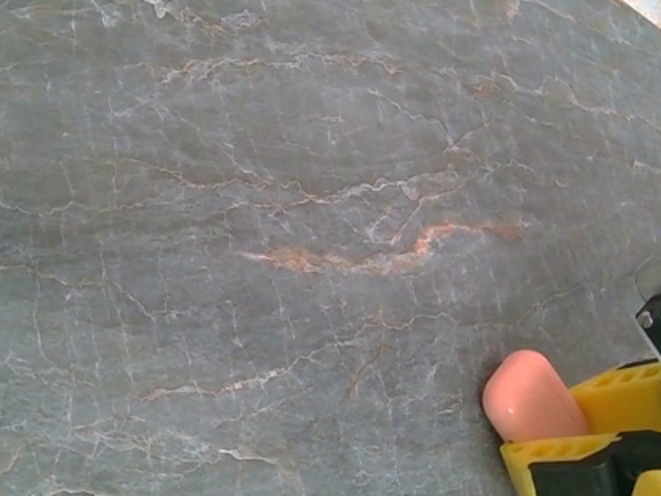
Q1. What's the depth to the point at (623, 120)? Roughly is fine.
A1. Around 46 centimetres.

Q2. in the picture how much farther away the point at (650, 215) is than the point at (650, 396)
Roughly is fine.
A2. 15 centimetres behind.

Q3. How much further from the camera does the point at (269, 60) appear to be than the point at (24, 384)? Roughly is fine.
A3. 10 centimetres more distance.

Q4. Please report the distance between the lens and the point at (210, 69). Roughly is fine.
A4. I'd estimate 28 centimetres.

